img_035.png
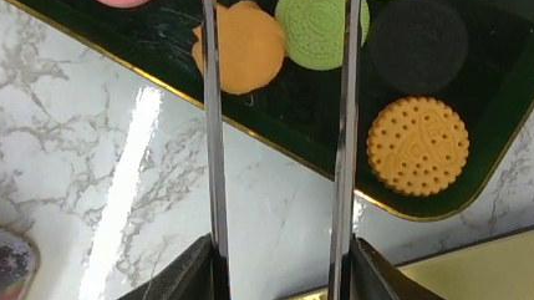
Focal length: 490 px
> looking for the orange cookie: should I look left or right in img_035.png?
right
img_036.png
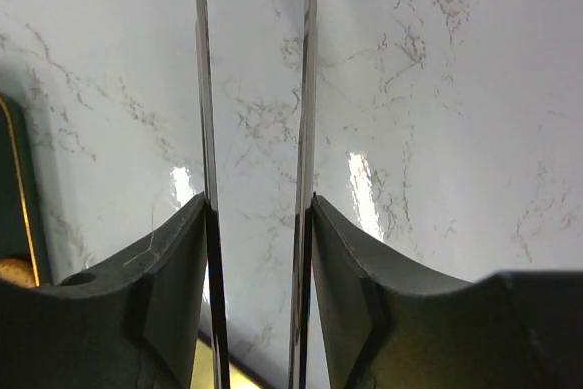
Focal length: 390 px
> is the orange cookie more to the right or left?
left
